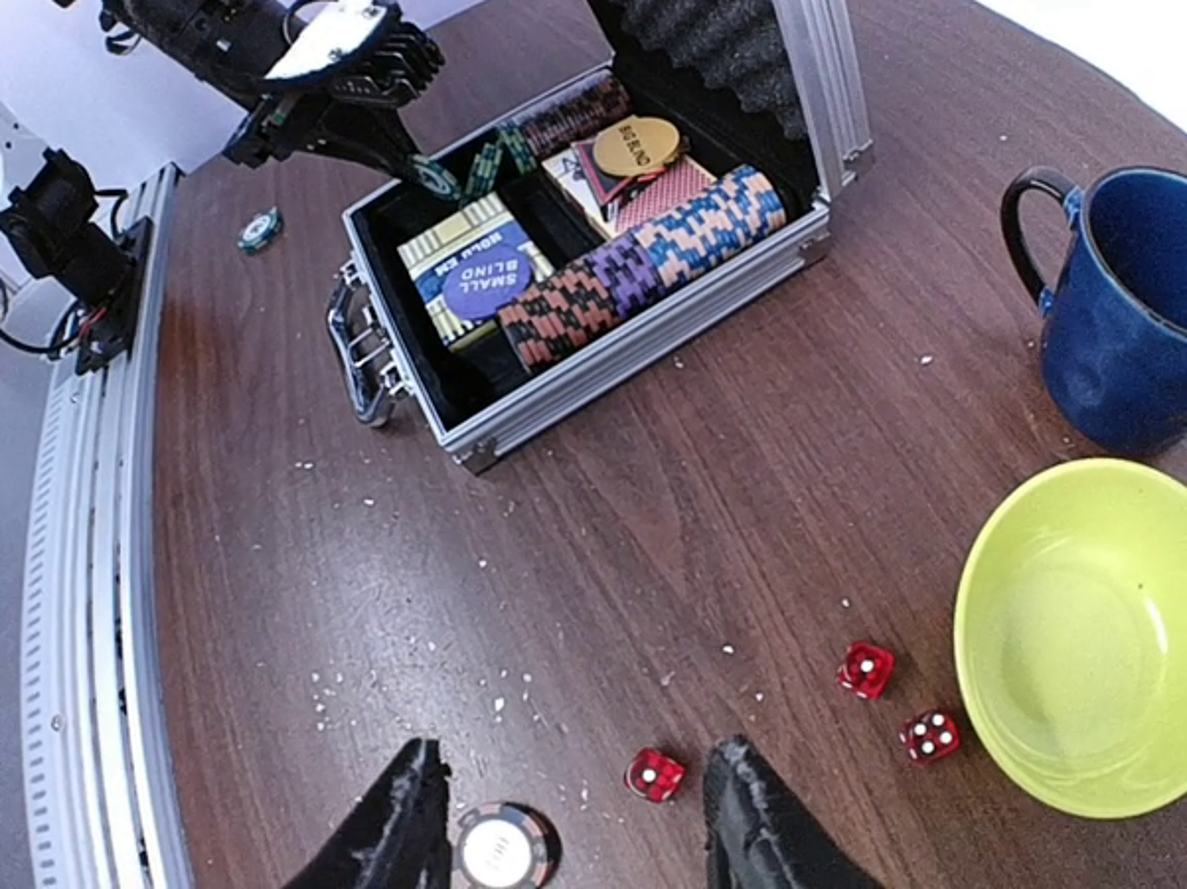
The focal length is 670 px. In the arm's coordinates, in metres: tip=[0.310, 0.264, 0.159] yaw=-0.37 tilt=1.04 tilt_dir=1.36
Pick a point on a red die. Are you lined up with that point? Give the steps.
Red die: at (654, 775)
Where the gripper would land if lowered vertically: (679, 793)
Gap right in the image ≈ -0.008 m
Gap up in the image ≈ 0.007 m
Image right, in the arm's axes = (cos(yaw), sin(yaw)) = (cos(-0.37), sin(-0.37)) = (0.932, -0.362)
Image up, in the arm's axes = (-sin(yaw), cos(yaw)) = (0.362, 0.932)
Move = gap right * image right + gap up * image up = -0.008 * (0.932, -0.362) + 0.007 * (0.362, 0.932) = (-0.005, 0.009) m
Goal = tip + move = (0.310, 0.264) + (-0.005, 0.009) = (0.305, 0.273) m
Length of the move = sqrt((-0.005)^2 + 0.009^2) = 0.010 m
Lined up (within 0.02 m)? 0.010 < 0.02, so yes
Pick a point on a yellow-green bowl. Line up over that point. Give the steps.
Yellow-green bowl: at (1071, 611)
Where the gripper would land if lowered vertically: (679, 793)
Gap right in the image ≈ 0.150 m
Gap up in the image ≈ 0.038 m
Image right, in the arm's axes = (cos(yaw), sin(yaw)) = (cos(-0.37), sin(-0.37)) = (0.932, -0.362)
Image up, in the arm's axes = (-sin(yaw), cos(yaw)) = (0.362, 0.932)
Move = gap right * image right + gap up * image up = 0.150 * (0.932, -0.362) + 0.038 * (0.362, 0.932) = (0.154, -0.019) m
Goal = tip + move = (0.310, 0.264) + (0.154, -0.019) = (0.464, 0.245) m
Length of the move = sqrt(0.154^2 + (-0.019)^2) = 0.155 m
Lined up already (within 0.02 m)? 0.155 >= 0.02, so no
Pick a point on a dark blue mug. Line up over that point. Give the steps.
Dark blue mug: at (1114, 334)
Where the gripper would land if lowered vertically: (679, 793)
Gap right in the image ≈ 0.174 m
Gap up in the image ≈ 0.113 m
Image right, in the arm's axes = (cos(yaw), sin(yaw)) = (cos(-0.37), sin(-0.37)) = (0.932, -0.362)
Image up, in the arm's axes = (-sin(yaw), cos(yaw)) = (0.362, 0.932)
Move = gap right * image right + gap up * image up = 0.174 * (0.932, -0.362) + 0.113 * (0.362, 0.932) = (0.203, 0.042) m
Goal = tip + move = (0.310, 0.264) + (0.203, 0.042) = (0.513, 0.306) m
Length of the move = sqrt(0.203^2 + 0.042^2) = 0.207 m
Lined up already (within 0.02 m)? 0.207 >= 0.02, so no
